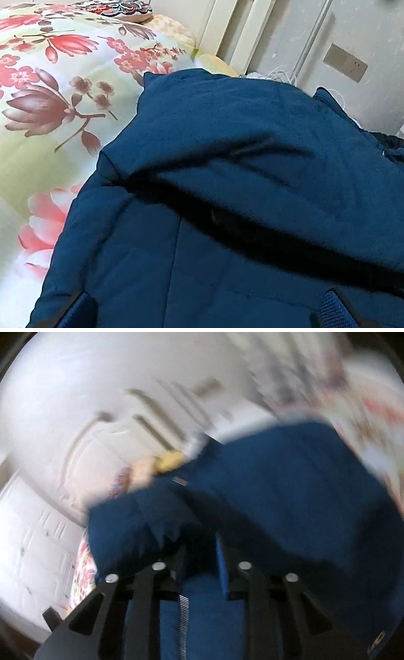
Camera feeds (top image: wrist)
Q1. Looking at this photo, what's the depth of the point at (320, 49)?
A. 0.966 m
B. 1.887 m
A1. A

Q2. Can you measure the point at (320, 49) to the dark blue padded jacket seen at (273, 234)?
A. 1.676 m
B. 2.626 m
C. 4.113 m
D. 1.070 m
A2. D

Q3. What's the distance to the dark blue padded jacket seen at (273, 234) from the camera position?
A. 0.041 m
B. 0.133 m
C. 0.240 m
D. 0.074 m
A3. B

Q4. For this image, determine the depth of the point at (237, 57).
A. 4.077 m
B. 2.041 m
C. 0.511 m
D. 1.021 m
A4. D

